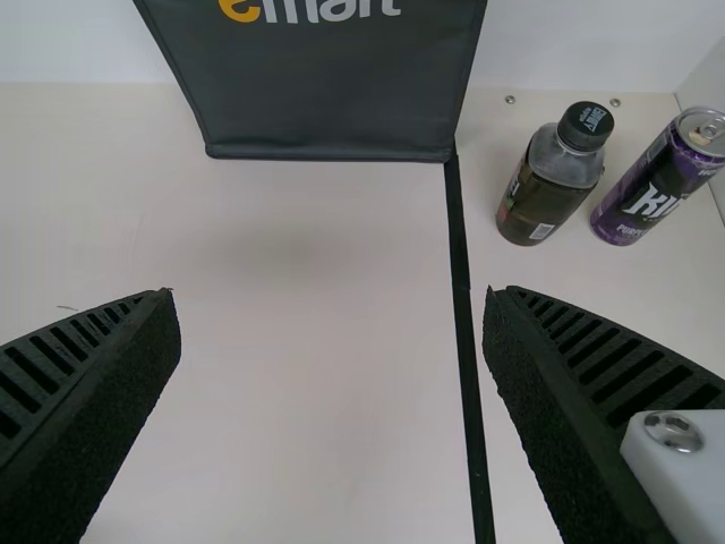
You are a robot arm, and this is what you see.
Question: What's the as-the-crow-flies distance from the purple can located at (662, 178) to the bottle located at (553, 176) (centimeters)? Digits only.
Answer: 10.3

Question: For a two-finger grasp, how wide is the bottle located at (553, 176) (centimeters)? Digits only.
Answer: 6.6

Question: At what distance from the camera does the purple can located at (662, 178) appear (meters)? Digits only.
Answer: 0.396

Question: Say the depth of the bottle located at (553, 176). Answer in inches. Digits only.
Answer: 15.2

